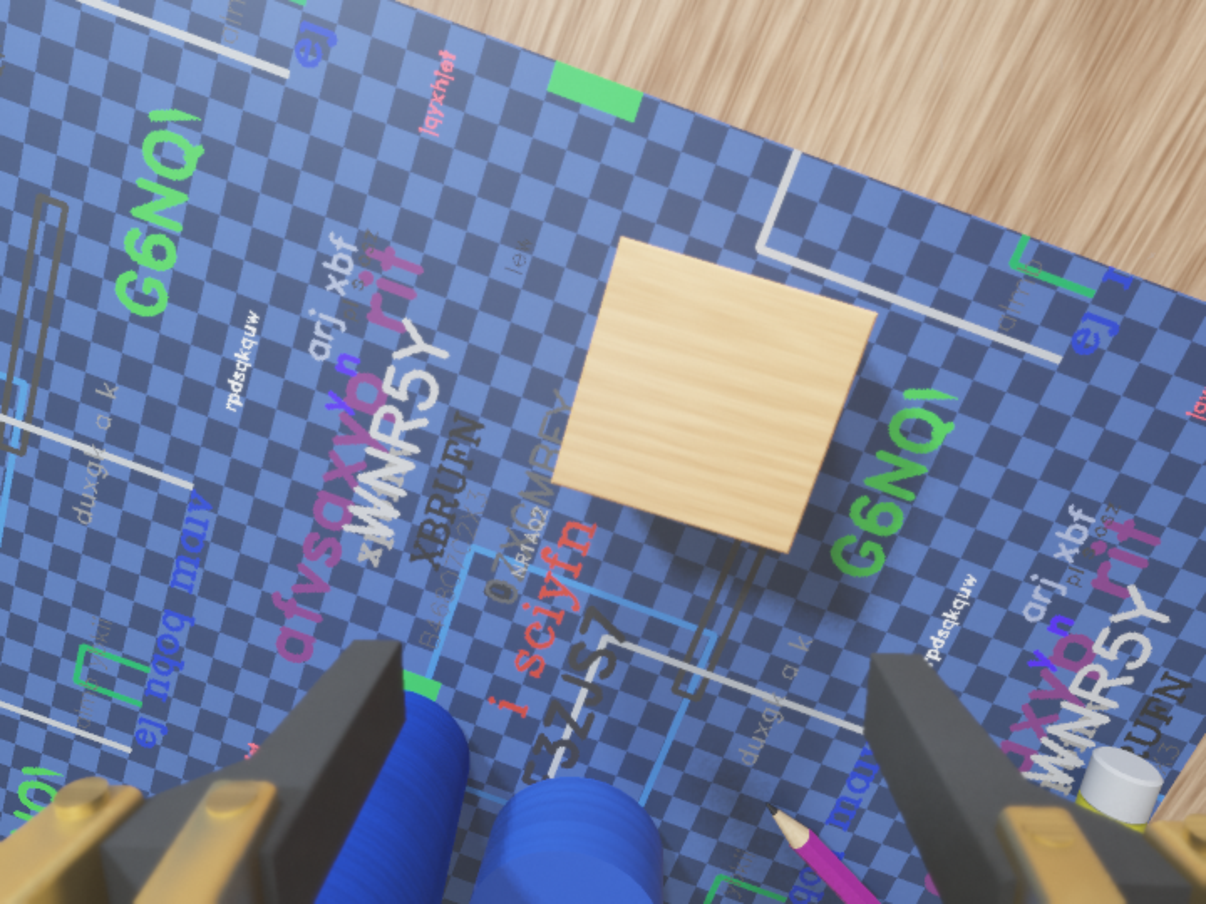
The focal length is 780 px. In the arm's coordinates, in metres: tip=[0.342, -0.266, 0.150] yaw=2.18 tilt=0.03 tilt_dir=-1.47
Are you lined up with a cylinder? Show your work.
Cylinder: pixel (572, 847)
Going straight down, the gripper lands at: (646, 485)
Offset right in the image: about -0.018 m
Offset up in the image: about -0.094 m
Image right, in the arm's axes = (cos(yaw), sin(yaw)) = (cos(2.18), sin(2.18)) = (-0.572, 0.820)
Image up, in the arm's axes = (-sin(yaw), cos(yaw)) = (-0.820, -0.572)
Move = offset right * image right + offset up * image up = -0.018 * (-0.572, 0.820) + (-0.094) * (-0.820, -0.572) = (0.087, 0.039) m
New position = tip + move = (0.342, -0.266) + (0.087, 0.039) = (0.429, -0.227) m
Distance to move = sqrt(0.087^2 + 0.039^2) = 0.095 m
Lined up (within 0.02 m)? 0.095 >= 0.02, so no
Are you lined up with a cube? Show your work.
Cube: pixel (711, 395)
Going straight down, the gripper lands at: (646, 485)
Offset right in the image: about 0.013 m
Offset up in the image: about 0.033 m
Image right, in the arm's axes = (cos(yaw), sin(yaw)) = (cos(2.18), sin(2.18)) = (-0.572, 0.820)
Image up, in the arm's axes = (-sin(yaw), cos(yaw)) = (-0.820, -0.572)
Move = offset right * image right + offset up * image up = 0.013 * (-0.572, 0.820) + 0.033 * (-0.820, -0.572) = (-0.034, -0.008) m
New position = tip + move = (0.342, -0.266) + (-0.034, -0.008) = (0.308, -0.274) m
Distance to move = sqrt((-0.034)^2 + (-0.008)^2) = 0.035 m
Lined up (within 0.02 m)? 0.035 >= 0.02, so no
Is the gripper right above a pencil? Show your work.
Pencil: pixel (821, 861)
Going straight down, the gripper lands at: (646, 485)
Offset right in the image: about 0.054 m
Offset up in the image: about -0.113 m
Image right, in the arm's axes = (cos(yaw), sin(yaw)) = (cos(2.18), sin(2.18)) = (-0.572, 0.820)
Image up, in the arm's axes = (-sin(yaw), cos(yaw)) = (-0.820, -0.572)
Move = offset right * image right + offset up * image up = 0.054 * (-0.572, 0.820) + (-0.113) * (-0.820, -0.572) = (0.062, 0.109) m
New position = tip + move = (0.342, -0.266) + (0.062, 0.109) = (0.404, -0.157) m
Distance to move = sqrt(0.062^2 + 0.109^2) = 0.125 m
Lined up (within 0.02 m)? 0.125 >= 0.02, so no
